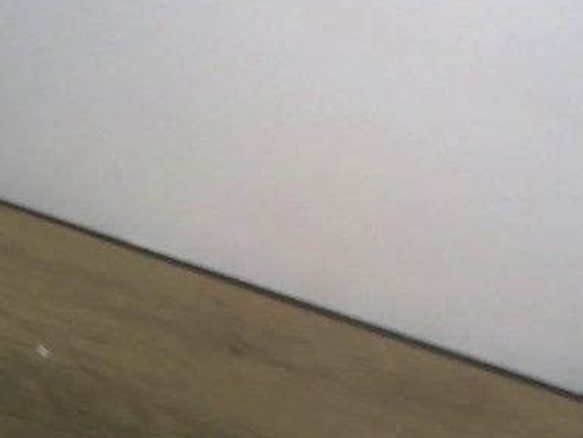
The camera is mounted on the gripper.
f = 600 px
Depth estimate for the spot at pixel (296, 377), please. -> Around 57.2 cm.
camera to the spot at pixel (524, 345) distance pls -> Around 72.7 cm.
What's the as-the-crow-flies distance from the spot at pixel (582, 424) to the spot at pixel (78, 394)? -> Around 56.4 cm.
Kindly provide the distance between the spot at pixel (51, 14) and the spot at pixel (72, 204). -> Around 19.4 cm.
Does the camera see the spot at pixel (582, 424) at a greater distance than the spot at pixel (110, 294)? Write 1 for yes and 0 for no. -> 1
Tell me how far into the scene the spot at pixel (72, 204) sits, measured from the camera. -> Around 63.3 cm.
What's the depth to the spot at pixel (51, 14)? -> Around 52.9 cm.
